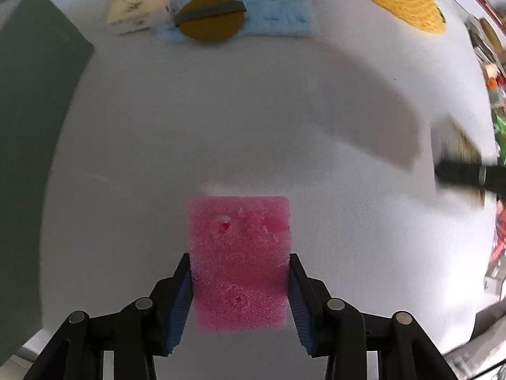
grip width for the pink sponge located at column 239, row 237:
4.3 cm
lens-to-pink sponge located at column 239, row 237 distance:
9.9 cm
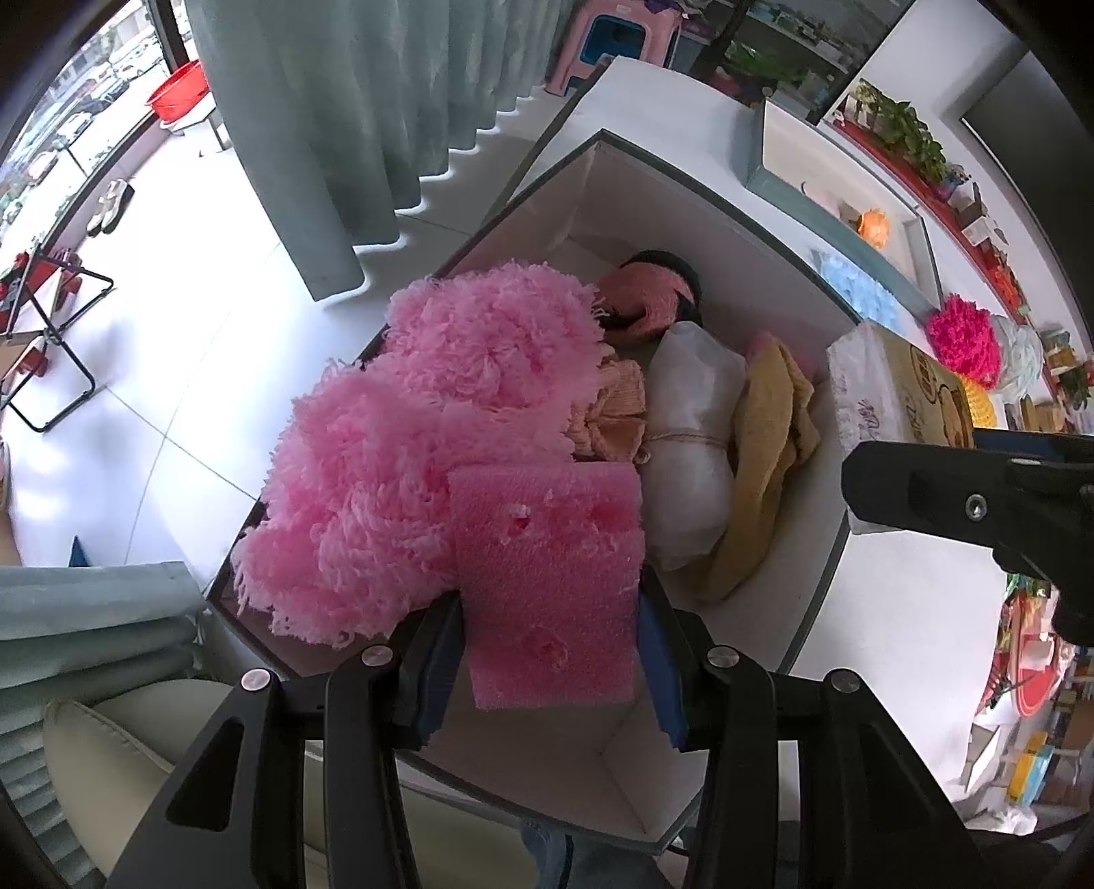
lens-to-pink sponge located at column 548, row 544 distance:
9.9 cm
